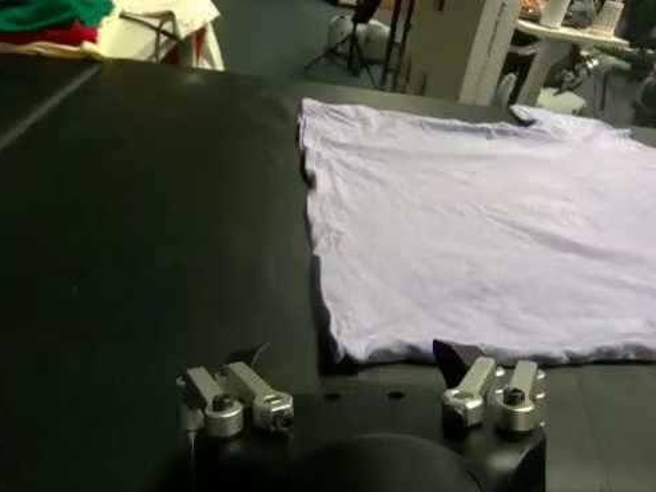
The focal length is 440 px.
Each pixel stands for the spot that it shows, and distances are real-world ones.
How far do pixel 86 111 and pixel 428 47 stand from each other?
1260 millimetres

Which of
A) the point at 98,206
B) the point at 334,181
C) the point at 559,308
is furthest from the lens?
the point at 334,181

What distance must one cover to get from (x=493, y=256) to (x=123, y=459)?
0.29m

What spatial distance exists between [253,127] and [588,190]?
373 millimetres

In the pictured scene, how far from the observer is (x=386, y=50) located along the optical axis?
6.208 feet

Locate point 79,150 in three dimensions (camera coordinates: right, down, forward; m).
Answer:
(-0.239, -0.092, 0.425)

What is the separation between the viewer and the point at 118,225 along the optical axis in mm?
342

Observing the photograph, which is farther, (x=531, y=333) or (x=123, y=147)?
(x=123, y=147)

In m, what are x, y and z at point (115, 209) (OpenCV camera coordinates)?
(-0.172, -0.030, 0.357)

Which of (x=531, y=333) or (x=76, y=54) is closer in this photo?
(x=531, y=333)

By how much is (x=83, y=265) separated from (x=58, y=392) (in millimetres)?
101

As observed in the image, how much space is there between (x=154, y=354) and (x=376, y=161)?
0.30 metres

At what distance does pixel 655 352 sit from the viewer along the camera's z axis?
0.964 feet

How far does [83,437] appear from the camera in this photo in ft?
0.70

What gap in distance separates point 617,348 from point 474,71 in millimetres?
1232

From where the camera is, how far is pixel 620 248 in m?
0.39

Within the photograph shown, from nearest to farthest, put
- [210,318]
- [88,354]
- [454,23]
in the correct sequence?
[88,354] → [210,318] → [454,23]

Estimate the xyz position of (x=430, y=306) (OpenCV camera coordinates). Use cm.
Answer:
(7.1, 4.2, 30.2)

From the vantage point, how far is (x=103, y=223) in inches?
13.45

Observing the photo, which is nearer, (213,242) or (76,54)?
(213,242)

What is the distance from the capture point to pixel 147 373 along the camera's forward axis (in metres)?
0.24

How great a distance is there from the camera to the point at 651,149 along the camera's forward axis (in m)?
0.58

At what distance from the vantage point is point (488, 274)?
33.5 centimetres
